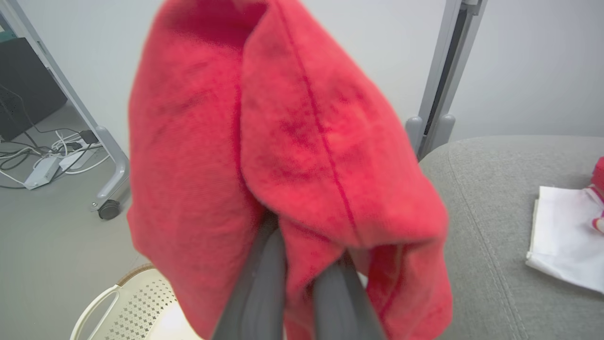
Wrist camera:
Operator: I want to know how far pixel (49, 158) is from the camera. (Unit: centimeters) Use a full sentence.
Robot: Seen from the camera, pixel (49, 158) lies at a depth of 98.8 cm.
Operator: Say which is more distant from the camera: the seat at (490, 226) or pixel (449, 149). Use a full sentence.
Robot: In terms of distance to the camera, between the seat at (490, 226) and pixel (449, 149) the larger belongs to pixel (449, 149).
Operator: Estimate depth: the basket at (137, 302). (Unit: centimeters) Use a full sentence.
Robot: The basket at (137, 302) appears at a camera distance of 44.4 cm.
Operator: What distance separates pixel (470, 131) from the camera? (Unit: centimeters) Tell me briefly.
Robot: The camera sees pixel (470, 131) at a depth of 60.5 cm.
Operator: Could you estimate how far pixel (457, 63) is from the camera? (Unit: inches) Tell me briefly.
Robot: The range from the camera to pixel (457, 63) is 19.5 in.
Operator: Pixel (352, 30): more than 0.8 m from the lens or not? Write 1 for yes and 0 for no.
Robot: 0
